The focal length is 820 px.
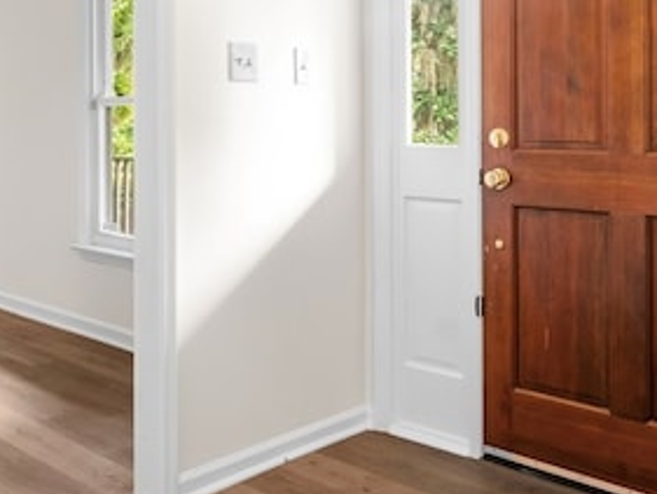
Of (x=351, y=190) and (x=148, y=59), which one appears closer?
(x=148, y=59)

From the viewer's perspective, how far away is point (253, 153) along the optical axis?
2.76 meters

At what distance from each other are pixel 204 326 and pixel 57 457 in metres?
0.79

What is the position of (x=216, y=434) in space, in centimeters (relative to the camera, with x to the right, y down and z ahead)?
(-37, 60, 272)

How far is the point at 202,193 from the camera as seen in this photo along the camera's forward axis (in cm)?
259

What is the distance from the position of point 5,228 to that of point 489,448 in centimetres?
343

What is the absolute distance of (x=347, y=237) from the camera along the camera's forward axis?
3212 millimetres

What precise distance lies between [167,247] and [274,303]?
0.54m

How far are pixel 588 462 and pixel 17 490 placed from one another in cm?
182

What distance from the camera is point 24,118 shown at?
16.0 ft

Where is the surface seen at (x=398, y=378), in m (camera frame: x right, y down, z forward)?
(0.25, 0.49, 3.27)

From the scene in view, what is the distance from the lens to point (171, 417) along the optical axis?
2.55 m

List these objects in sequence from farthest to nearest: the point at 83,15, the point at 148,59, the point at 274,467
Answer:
the point at 83,15, the point at 274,467, the point at 148,59

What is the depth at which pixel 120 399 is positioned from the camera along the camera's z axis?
11.6ft

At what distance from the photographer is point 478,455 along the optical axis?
3.08m

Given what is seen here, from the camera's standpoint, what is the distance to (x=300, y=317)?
301 centimetres

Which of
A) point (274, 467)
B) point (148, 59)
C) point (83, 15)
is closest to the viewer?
point (148, 59)

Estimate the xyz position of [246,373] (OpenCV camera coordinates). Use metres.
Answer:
(-0.28, 0.42, 2.82)

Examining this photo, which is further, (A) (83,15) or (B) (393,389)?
(A) (83,15)

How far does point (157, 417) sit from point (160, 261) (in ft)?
1.58

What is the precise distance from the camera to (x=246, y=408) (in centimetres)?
282

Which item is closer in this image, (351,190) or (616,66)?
(616,66)

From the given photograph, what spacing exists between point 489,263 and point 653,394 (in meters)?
0.62
